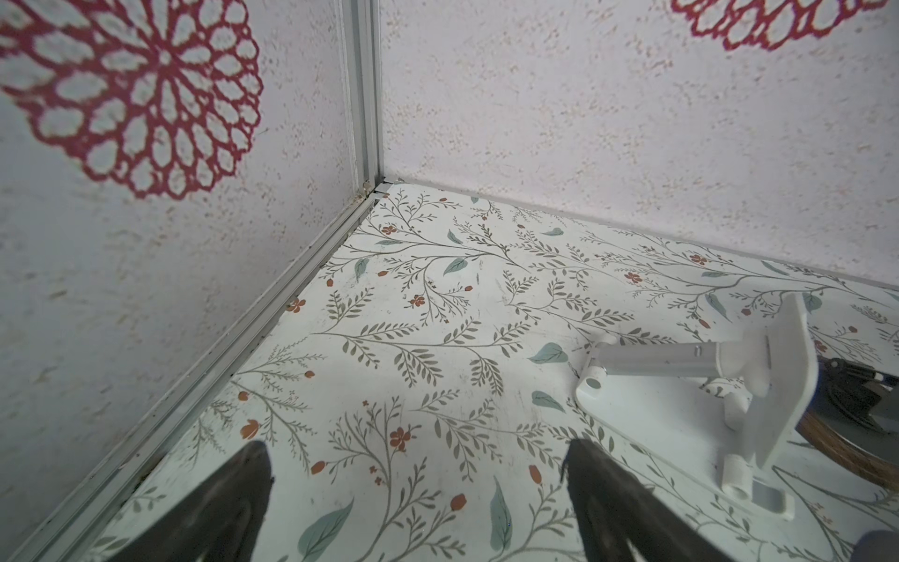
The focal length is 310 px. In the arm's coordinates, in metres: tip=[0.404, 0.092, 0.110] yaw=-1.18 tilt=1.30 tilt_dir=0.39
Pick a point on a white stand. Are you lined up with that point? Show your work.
White stand: pixel (730, 403)
Spot straight below the gripper: (416, 542)
Offset right in the picture ≈ 0.205 m
Offset up in the picture ≈ 0.063 m
Picture right, in the arm's axes = (cos(yaw), sin(yaw)) = (cos(-1.18), sin(-1.18)) = (0.381, -0.925)
Picture up, in the arm's axes = (-sin(yaw), cos(yaw)) = (0.925, 0.381)
Move = offset right * picture right + offset up * picture up = 0.205 * (0.381, -0.925) + 0.063 * (0.925, 0.381) = (0.136, -0.166) m
New position = tip + move = (0.404, 0.092) + (0.136, -0.166) = (0.540, -0.074) m
Distance to move = sqrt(0.136^2 + (-0.166)^2) = 0.215 m
Lined up (within 0.02 m)? 0.215 >= 0.02, so no
